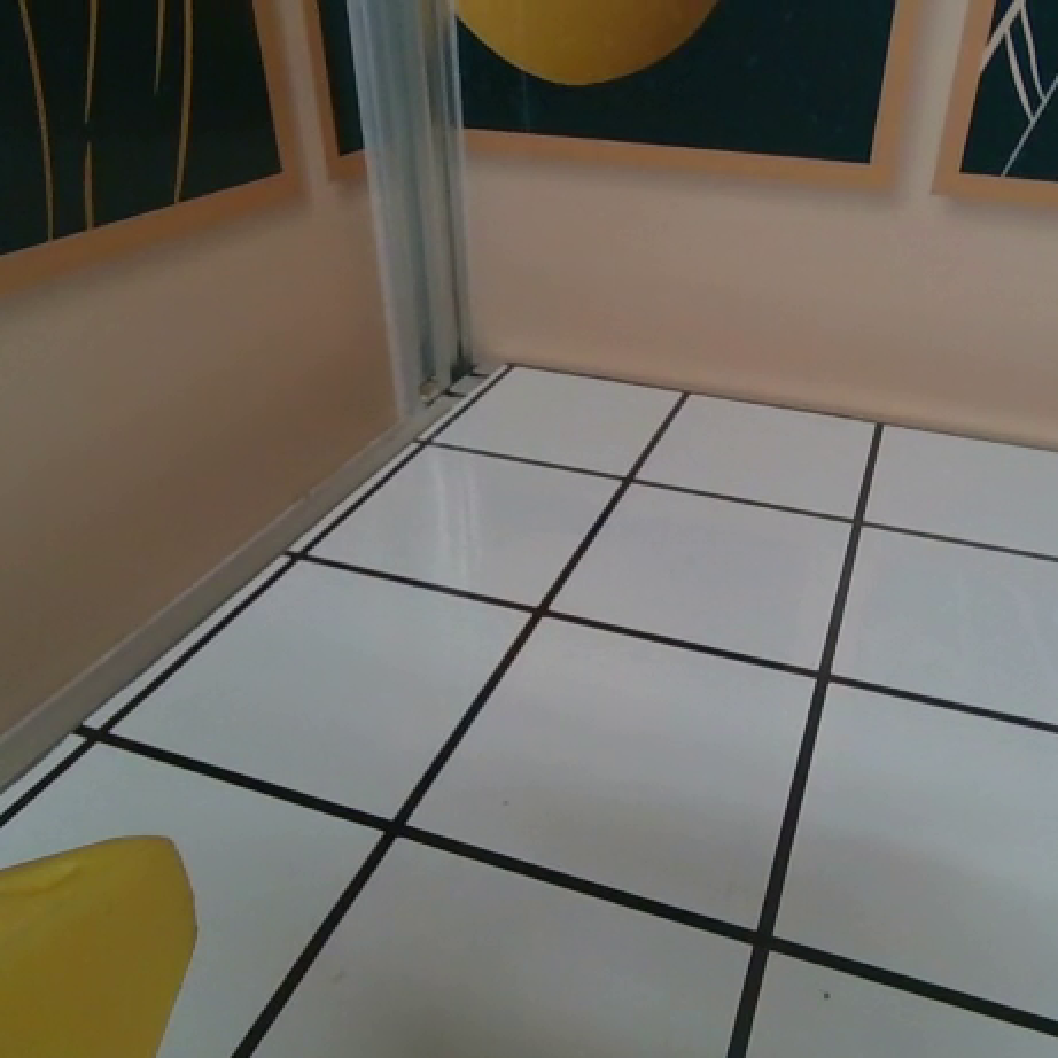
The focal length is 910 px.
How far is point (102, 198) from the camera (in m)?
0.328
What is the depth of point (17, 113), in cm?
29.3
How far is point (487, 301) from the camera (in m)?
0.541
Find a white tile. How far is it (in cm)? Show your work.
Location: (467, 981)
Edge pixels: (310, 971), (742, 971)
Size in pixels = 742 - 310 = 432 px
Actual size ~ 10.0 cm
Depth = focal length * actual size / size in pixels = 910 * 10.0 / 432 = 21.1 cm
